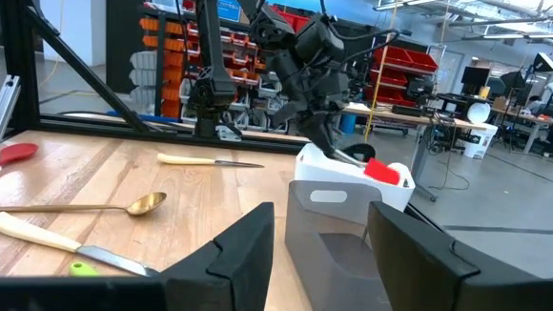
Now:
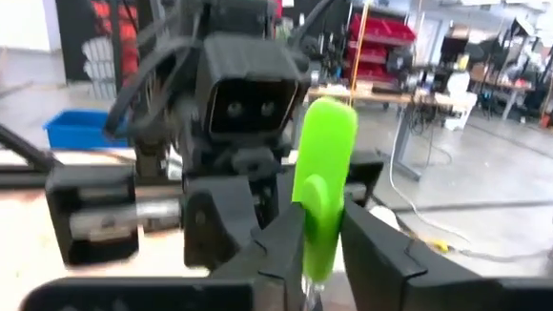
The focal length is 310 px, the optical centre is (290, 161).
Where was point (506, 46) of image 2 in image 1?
[529, 81]
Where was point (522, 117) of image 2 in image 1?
[546, 152]
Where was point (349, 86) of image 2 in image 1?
[370, 105]
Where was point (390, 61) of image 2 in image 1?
[411, 87]
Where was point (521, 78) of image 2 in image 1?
[544, 113]
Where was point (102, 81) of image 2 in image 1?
[143, 87]
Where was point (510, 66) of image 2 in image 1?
[533, 100]
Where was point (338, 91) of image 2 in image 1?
[360, 108]
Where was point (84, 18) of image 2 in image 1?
[130, 35]
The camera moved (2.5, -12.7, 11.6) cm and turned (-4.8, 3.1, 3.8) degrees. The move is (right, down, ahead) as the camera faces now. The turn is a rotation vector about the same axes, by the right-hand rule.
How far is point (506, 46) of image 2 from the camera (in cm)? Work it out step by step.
In image 1: (529, 81)
Lens distortion: small
Corrected for the turn = (529, 81) rotated by (4.8, -3.1, -3.8) degrees = (503, 41)
Parallax in y = 41 - 46 = -5 px, too small to triangulate
Depth by eye ~ 488.6 cm
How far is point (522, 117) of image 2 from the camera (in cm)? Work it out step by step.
In image 1: (546, 152)
Lens distortion: small
Corrected for the turn = (546, 152) rotated by (4.8, -3.1, -3.8) degrees = (519, 111)
Parallax in y = 111 - 117 = -6 px, too small to triangulate
Depth by eye ~ 530.8 cm
